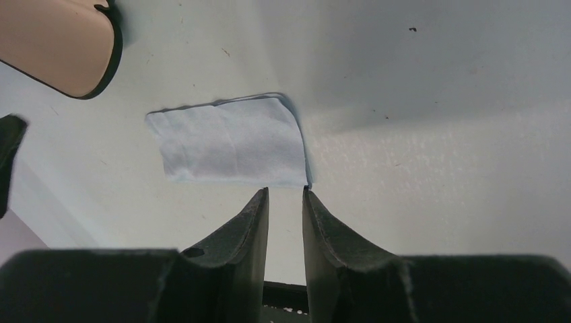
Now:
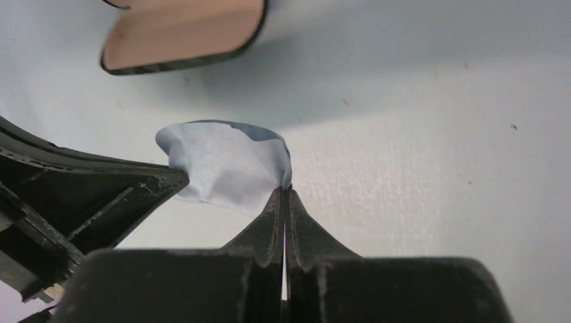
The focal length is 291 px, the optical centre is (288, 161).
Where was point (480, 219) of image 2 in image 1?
[412, 160]
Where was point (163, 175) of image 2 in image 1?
moved
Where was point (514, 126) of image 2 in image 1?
[412, 28]
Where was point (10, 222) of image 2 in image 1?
out of view
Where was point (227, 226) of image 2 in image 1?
[184, 214]
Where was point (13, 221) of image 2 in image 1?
out of view
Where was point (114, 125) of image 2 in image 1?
[61, 133]
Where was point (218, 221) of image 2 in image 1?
[175, 211]
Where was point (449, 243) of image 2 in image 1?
[389, 197]
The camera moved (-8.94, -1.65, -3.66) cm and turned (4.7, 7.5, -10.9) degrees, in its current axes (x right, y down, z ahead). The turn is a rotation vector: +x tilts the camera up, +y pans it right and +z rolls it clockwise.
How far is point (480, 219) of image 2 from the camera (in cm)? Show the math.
Same point in image 1: (412, 160)
Lens distortion: small
Corrected for the turn = (412, 160) rotated by (-4.7, -7.5, 10.9) degrees = (366, 202)
Parallax in x = 366 - 480 = -114 px
Pixels from centre = 366 - 288 = 78 px
Depth = (focal length * move right - pixels from centre * move ahead) / parallax = (291 * (-8.94) - 78 * (-3.66)) / (-114) = (-2601.54 - (-285.48)) / (-114) = -2316.06 / (-114) = 20.3 cm
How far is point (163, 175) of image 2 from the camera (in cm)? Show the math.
Same point in image 1: it moved, so can't triangulate
Depth ≈ 20.2 cm
